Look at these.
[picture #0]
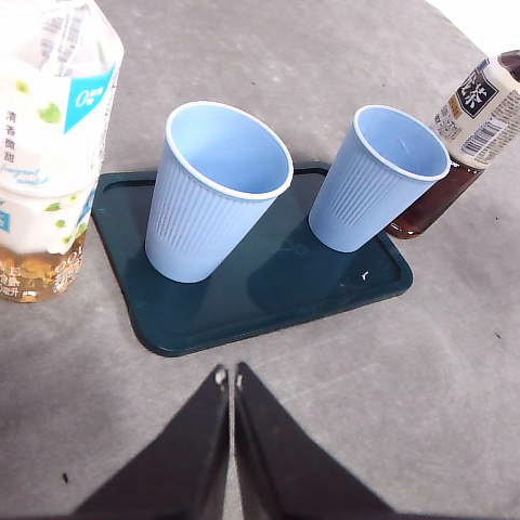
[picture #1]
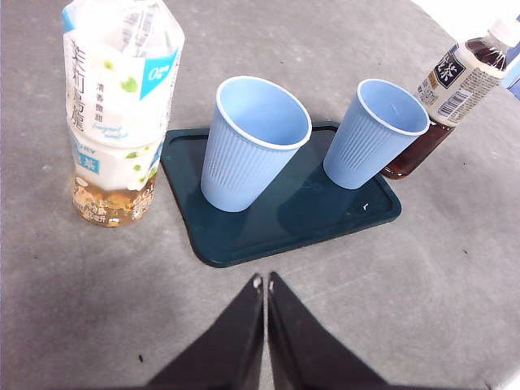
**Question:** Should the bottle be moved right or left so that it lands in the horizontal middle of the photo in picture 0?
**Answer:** left

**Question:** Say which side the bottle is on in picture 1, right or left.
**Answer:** right

